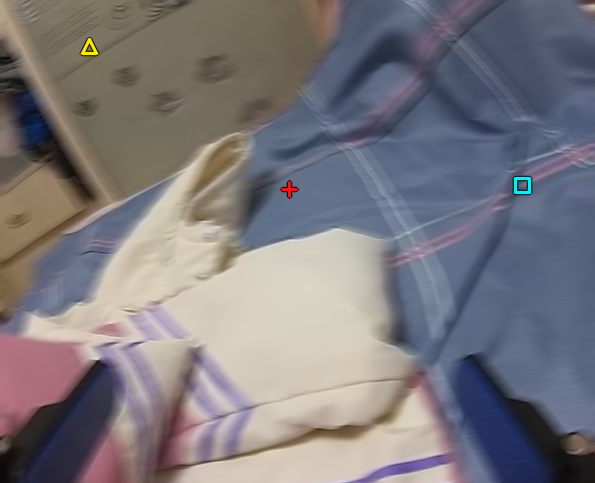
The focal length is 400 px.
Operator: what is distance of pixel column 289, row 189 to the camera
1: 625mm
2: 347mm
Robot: 1
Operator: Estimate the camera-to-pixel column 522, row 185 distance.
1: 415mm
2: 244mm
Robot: 1
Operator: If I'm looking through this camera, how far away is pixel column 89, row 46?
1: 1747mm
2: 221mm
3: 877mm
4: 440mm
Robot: 3
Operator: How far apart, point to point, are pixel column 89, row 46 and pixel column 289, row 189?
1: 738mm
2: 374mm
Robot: 1
